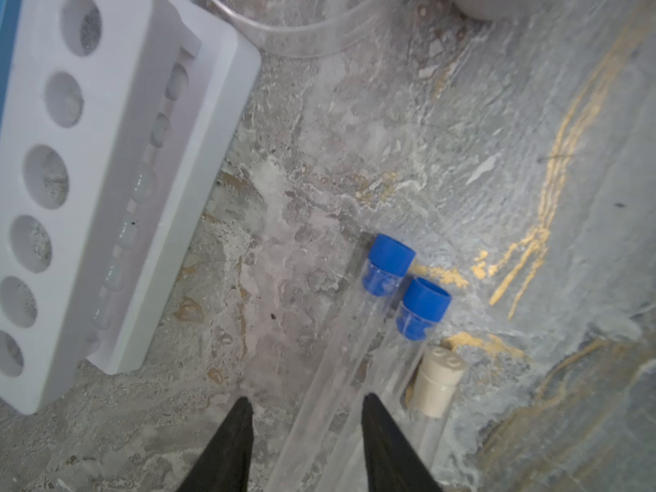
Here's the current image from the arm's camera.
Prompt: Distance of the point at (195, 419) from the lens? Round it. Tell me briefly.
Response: Approximately 14 cm.

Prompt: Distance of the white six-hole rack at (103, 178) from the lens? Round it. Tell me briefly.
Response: Approximately 7 cm.

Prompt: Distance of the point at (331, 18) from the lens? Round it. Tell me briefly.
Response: Approximately 10 cm.

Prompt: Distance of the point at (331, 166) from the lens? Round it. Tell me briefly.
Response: Approximately 11 cm.

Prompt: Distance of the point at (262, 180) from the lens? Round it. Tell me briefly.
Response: Approximately 12 cm.

